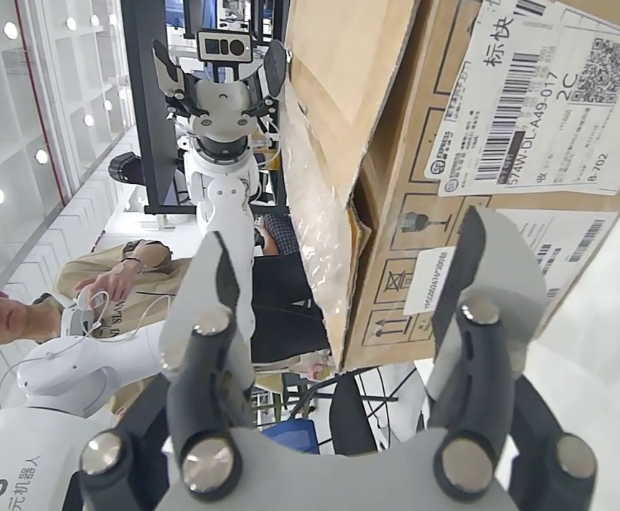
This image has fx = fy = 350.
Is it point [31, 380] or point [600, 163] that's farther from the camera? Answer: Point [31, 380].
Give an estimate of the distance between point [351, 159] and point [600, 163]. No need to be exact. Answer: About 13 cm.
From the camera, how far is point [351, 159]? No need to be exact. Answer: About 16 cm.
Point [3, 302] vs point [272, 350]: is the first one nearer the camera? (Y/N) Answer: N.
Given point [195, 431] and point [95, 386], return the one closer to the camera. Answer: Point [195, 431].
distance point [3, 302] and point [272, 350]
No need to be exact. Answer: About 86 cm.
